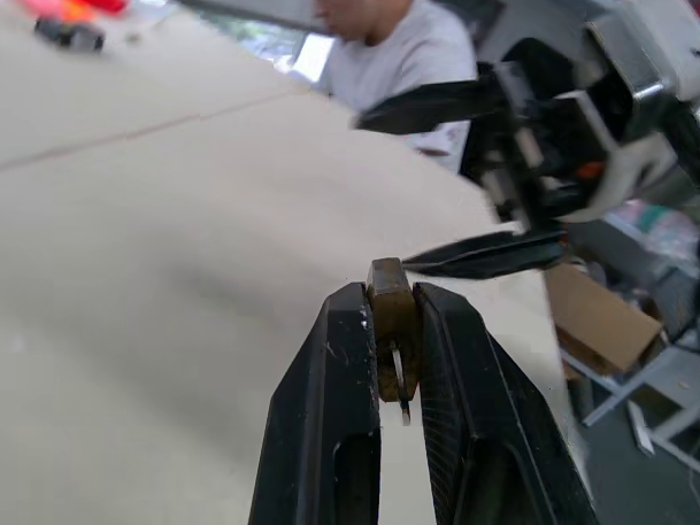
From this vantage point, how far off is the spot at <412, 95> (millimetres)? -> 195
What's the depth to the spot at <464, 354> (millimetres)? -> 69
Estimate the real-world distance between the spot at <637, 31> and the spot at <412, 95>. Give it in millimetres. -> 83
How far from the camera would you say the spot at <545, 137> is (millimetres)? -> 170
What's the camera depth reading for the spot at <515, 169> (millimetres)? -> 186
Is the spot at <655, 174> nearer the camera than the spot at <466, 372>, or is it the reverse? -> spot at <466, 372>
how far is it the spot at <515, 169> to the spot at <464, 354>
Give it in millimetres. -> 137
